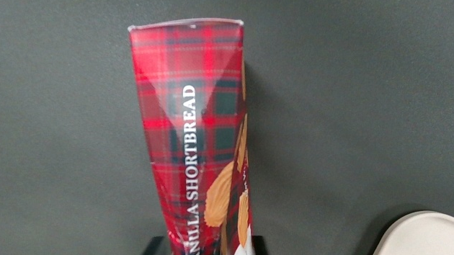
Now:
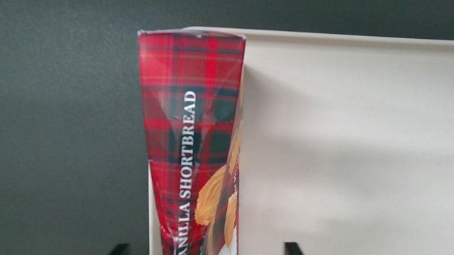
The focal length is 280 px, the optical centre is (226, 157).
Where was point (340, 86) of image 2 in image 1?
out of view
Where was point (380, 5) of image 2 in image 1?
out of view
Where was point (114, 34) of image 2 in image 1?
[361, 188]
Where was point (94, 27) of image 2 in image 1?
[346, 177]
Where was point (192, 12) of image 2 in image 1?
[435, 193]
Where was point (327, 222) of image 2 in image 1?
out of view
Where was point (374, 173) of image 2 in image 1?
out of view
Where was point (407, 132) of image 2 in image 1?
out of view
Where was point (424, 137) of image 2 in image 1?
out of view
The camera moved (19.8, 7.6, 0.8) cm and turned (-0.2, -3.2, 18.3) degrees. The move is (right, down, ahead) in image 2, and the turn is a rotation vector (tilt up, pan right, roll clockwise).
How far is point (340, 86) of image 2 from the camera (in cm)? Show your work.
Same point in image 1: out of view, so can't triangulate
Depth ≈ 20.5 cm
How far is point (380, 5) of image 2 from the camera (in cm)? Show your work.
Same point in image 1: out of view, so can't triangulate
Depth ≈ 19.6 cm
